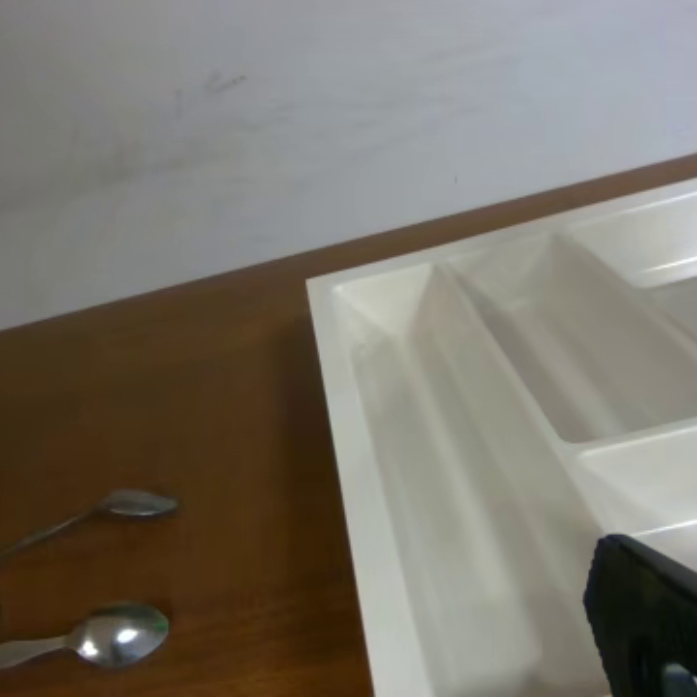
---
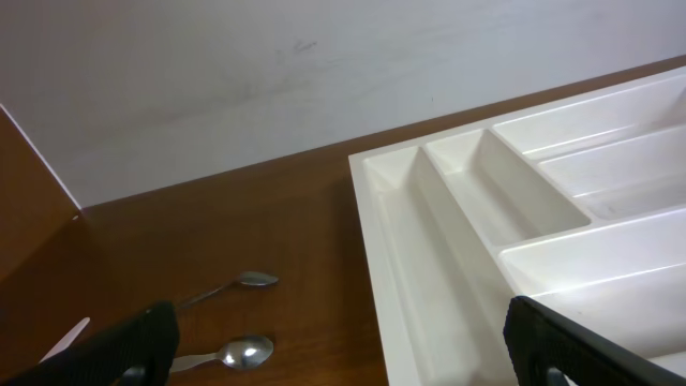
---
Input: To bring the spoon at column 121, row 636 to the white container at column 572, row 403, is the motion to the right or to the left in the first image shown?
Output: right
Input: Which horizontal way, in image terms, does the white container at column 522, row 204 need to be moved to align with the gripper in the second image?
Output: left
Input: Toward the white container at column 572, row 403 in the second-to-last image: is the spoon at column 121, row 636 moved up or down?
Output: up
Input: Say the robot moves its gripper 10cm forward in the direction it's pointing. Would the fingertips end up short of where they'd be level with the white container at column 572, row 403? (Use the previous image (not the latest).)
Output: Yes.
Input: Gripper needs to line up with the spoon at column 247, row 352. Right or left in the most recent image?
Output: left
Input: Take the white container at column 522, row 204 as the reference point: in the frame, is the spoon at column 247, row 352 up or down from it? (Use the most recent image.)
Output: down
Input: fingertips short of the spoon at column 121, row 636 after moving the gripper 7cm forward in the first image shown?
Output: Yes.
